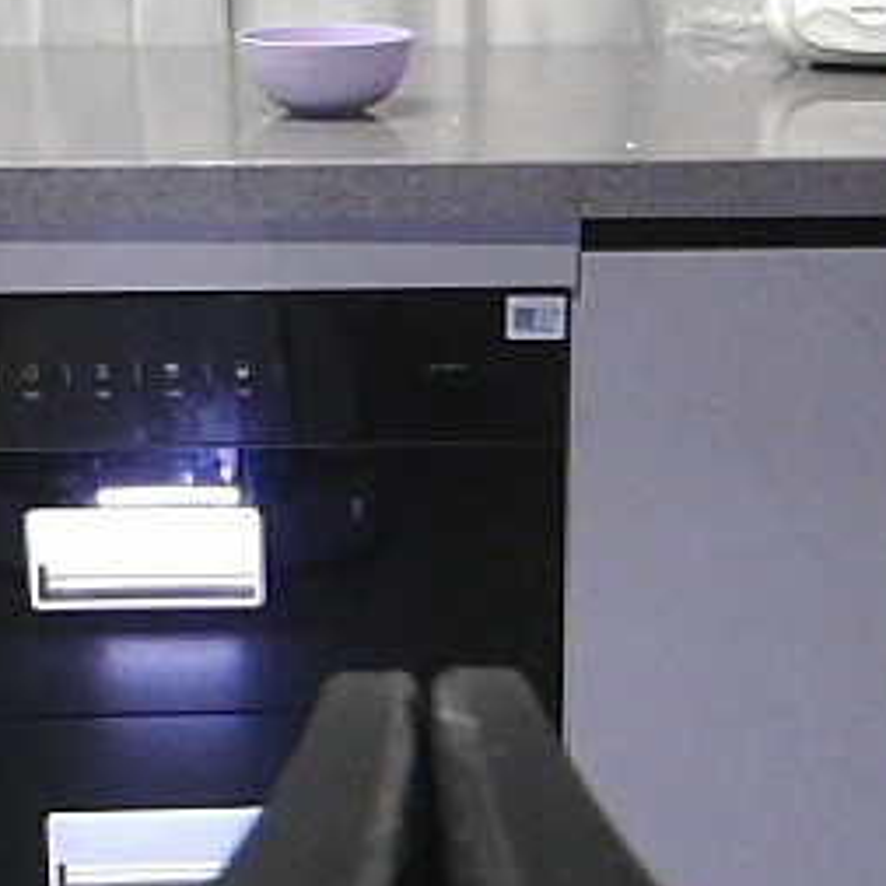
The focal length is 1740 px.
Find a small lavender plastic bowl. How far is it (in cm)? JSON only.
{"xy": [309, 68], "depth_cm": 124.1}
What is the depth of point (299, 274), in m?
1.154
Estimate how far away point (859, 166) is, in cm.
112.4
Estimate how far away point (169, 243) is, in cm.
114.1
